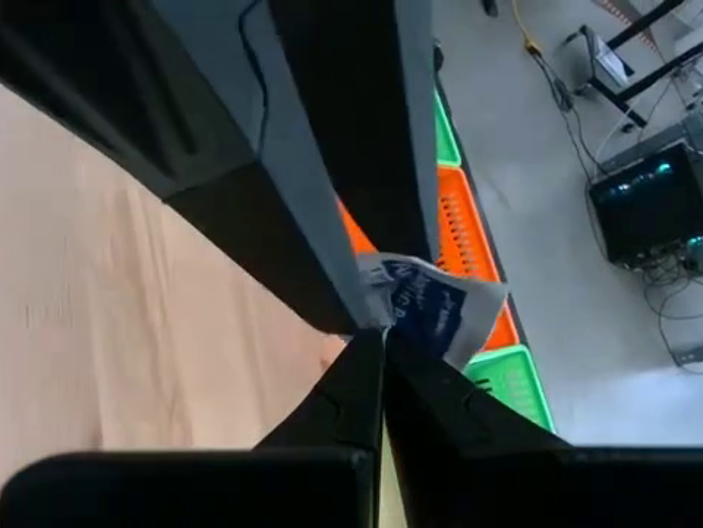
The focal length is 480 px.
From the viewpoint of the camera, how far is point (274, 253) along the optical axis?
2.93 inches

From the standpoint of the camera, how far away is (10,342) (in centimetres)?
22.1

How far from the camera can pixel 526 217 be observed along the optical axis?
2.207 m

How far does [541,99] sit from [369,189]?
9.843 feet

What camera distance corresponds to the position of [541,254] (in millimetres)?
2172

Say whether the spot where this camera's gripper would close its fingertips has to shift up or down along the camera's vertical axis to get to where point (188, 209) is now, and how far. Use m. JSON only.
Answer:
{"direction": "up", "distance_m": 0.027}

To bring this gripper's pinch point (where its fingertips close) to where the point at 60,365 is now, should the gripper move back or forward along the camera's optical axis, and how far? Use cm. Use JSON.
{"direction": "forward", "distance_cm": 12.1}

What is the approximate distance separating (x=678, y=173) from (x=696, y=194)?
0.140 meters

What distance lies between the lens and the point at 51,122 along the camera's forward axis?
0.880ft

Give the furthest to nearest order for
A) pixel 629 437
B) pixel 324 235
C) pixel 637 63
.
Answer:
pixel 637 63 → pixel 629 437 → pixel 324 235

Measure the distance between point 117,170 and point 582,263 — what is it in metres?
2.448

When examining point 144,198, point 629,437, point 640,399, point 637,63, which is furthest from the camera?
point 637,63

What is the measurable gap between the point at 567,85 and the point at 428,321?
3.369 metres

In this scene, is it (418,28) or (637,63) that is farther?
(637,63)

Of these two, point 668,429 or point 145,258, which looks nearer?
point 145,258

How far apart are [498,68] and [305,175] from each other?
9.267 ft

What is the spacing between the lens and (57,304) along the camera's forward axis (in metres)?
0.238

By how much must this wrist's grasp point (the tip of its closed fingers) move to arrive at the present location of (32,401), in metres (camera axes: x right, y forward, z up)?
(-0.158, 0.109, -0.046)

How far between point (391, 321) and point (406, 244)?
17mm

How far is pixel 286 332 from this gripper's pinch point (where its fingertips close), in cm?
20.9

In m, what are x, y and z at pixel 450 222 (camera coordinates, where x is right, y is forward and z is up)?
(0.081, 0.394, 0.034)

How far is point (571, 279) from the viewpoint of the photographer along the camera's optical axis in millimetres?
2247

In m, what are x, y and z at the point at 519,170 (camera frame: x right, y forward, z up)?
(0.814, 2.320, 0.452)

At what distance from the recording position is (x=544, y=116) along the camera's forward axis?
2.681 meters

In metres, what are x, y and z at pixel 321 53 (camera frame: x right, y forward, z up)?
(-0.006, 0.091, 0.040)

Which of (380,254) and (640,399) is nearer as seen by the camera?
(380,254)

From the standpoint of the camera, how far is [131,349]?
25.1cm
